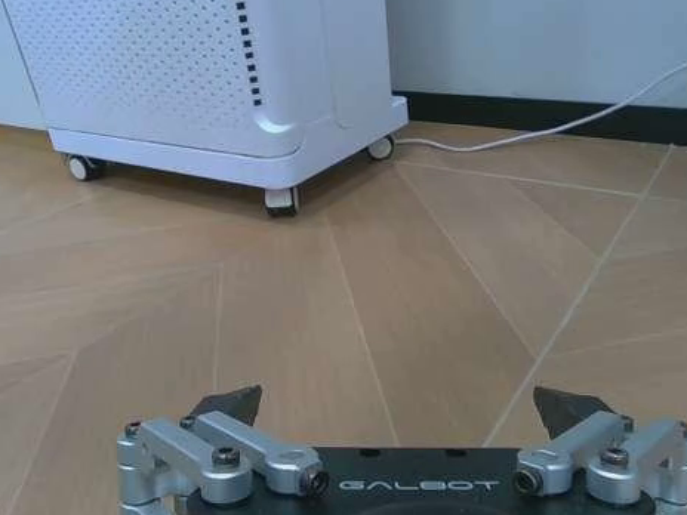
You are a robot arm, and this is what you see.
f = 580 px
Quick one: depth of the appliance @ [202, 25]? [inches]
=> 28.3
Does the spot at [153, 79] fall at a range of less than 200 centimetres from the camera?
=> Yes.
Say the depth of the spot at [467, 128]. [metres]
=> 1.118
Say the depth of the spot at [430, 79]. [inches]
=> 45.4
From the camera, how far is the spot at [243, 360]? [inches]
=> 21.5
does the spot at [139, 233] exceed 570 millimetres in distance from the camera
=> Yes.
